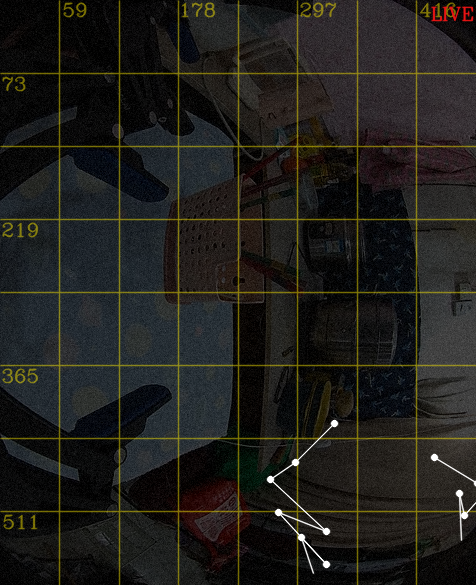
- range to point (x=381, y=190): 88cm
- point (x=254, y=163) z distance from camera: 76cm
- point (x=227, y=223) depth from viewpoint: 29cm
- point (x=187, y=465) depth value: 71cm
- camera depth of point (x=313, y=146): 73cm
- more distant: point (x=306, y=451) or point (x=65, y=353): point (x=306, y=451)
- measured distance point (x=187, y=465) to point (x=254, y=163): 122cm
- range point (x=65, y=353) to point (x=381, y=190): 132cm
